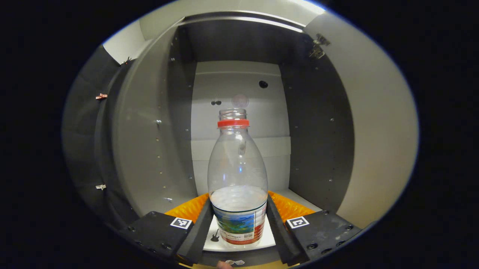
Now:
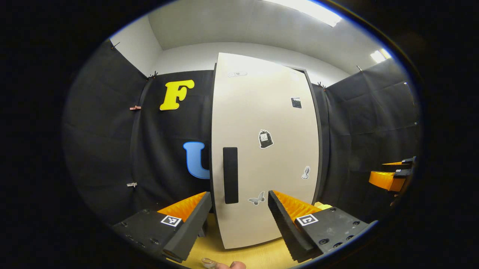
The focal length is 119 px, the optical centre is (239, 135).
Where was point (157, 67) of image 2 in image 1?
[132, 54]
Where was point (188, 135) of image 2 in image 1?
hidden
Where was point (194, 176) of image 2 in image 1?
hidden
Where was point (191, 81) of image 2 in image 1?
hidden
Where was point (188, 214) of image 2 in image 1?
on the gripper
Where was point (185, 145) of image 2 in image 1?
hidden
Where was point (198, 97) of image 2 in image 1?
hidden
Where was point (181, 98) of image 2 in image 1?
hidden
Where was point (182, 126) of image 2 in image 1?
hidden
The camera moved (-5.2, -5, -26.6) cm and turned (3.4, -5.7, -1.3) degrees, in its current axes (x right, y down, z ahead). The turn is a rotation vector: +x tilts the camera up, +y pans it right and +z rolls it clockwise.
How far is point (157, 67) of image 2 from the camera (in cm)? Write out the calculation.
Match in image 1: (132, 54)
Lens distortion: too large to triangulate
Estimated depth ≈ 88.9 cm
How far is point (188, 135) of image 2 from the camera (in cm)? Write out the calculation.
Match in image 1: hidden, so can't triangulate
Estimated depth ≈ 82.4 cm
